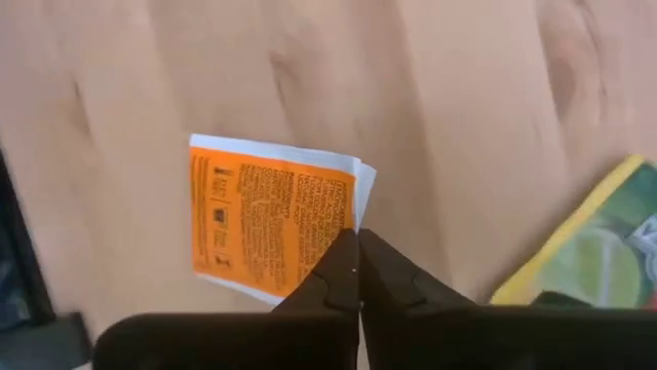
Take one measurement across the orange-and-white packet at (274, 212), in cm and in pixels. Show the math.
Real span: about 6.4 cm
Endpoints: (263, 299), (284, 145)
Apparent span = sqrt((284 - 263)^2 + (299 - 145)^2) = 155 px
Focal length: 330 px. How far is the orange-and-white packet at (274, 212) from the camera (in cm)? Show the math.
Depth = focal length * real span / apparent span = 330 * 6.4 / 155 = 13.6 cm
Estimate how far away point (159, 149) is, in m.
0.144
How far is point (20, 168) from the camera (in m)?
0.164
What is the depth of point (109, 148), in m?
0.150
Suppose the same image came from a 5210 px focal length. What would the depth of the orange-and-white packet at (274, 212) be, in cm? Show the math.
Depth = focal length * real span / apparent span = 5210 * 6.4 / 155 = 215.1 cm
